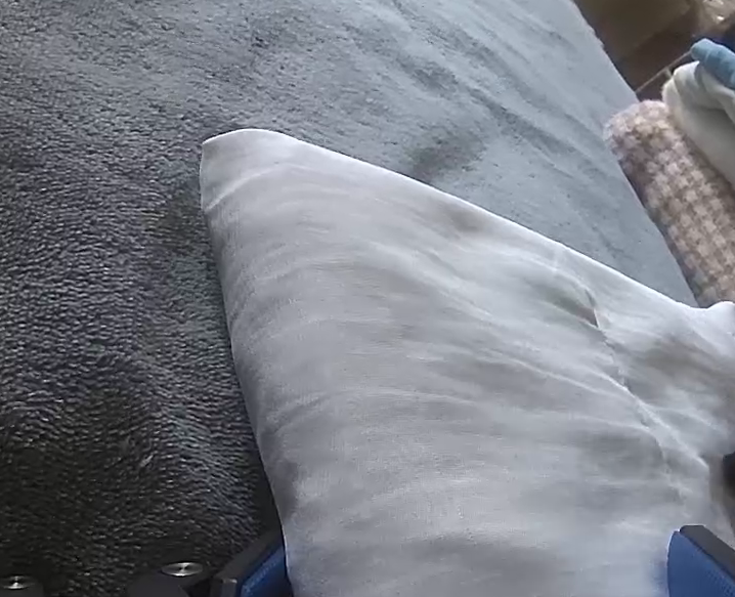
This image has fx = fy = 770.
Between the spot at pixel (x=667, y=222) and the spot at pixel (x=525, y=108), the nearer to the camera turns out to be the spot at pixel (x=525, y=108).
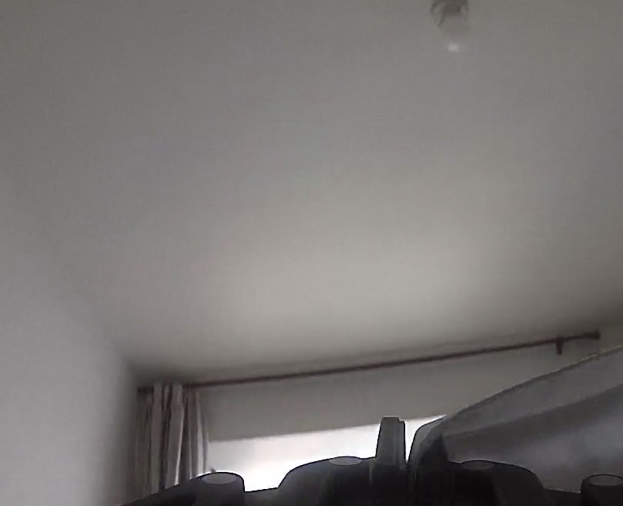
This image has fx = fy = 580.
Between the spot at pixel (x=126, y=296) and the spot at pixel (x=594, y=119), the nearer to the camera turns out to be the spot at pixel (x=594, y=119).
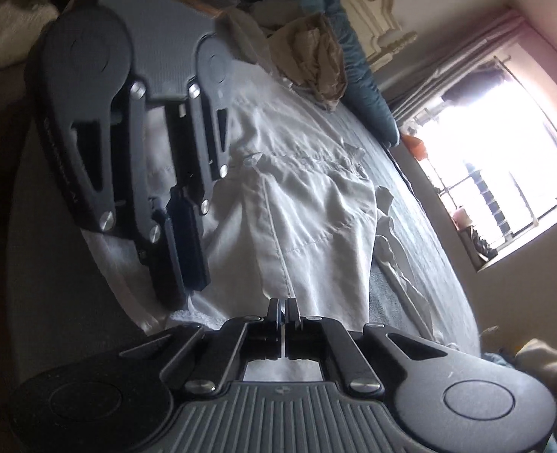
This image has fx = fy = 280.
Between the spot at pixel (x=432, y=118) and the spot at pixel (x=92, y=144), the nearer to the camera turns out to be the spot at pixel (x=92, y=144).
